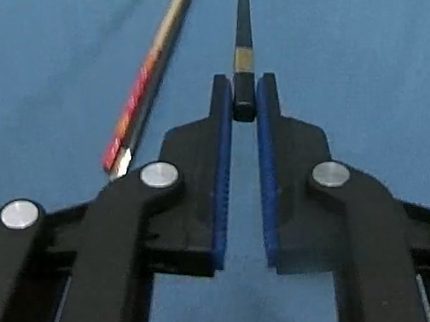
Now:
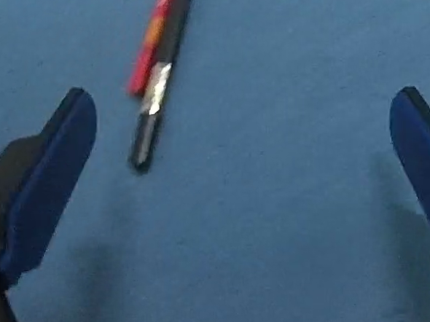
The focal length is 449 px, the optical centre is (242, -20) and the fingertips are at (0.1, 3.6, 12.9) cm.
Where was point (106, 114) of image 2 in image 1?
[84, 184]
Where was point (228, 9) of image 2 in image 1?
[178, 113]
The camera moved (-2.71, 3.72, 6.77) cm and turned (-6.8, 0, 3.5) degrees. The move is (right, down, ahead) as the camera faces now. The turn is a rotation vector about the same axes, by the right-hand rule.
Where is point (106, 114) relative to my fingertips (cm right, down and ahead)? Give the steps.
Same point in image 1: (84, 184)
Lens distortion: too large to triangulate
Depth ≈ 16.5 cm
Right of the camera ≈ -5.3 cm
Down from the camera ≈ 5.2 cm
From the fingertips = (right, down, depth) − fingertips = (-5.3, 5.2, 16.5) − (0.1, 3.6, 12.9) = (-5.4, 1.6, 3.6) cm
Between the fingers? no
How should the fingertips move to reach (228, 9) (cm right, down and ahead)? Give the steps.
Same point in image 1: (178, 113)
Lens distortion: too large to triangulate
Depth ≈ 19.1 cm
Right of the camera = (x − centre x) × depth / focal length = (228 − 242) × 19.1 / 449 = -0.6 cm
Down from the camera = (y − centre y) × depth / focal length = (9 − (-20)) × 19.1 / 449 = 1.2 cm
From the fingertips = (right, down, depth) − fingertips = (-0.6, 1.2, 19.1) − (0.1, 3.6, 12.9) = (-0.7, -2.4, 6.2) cm
Between the fingers? no
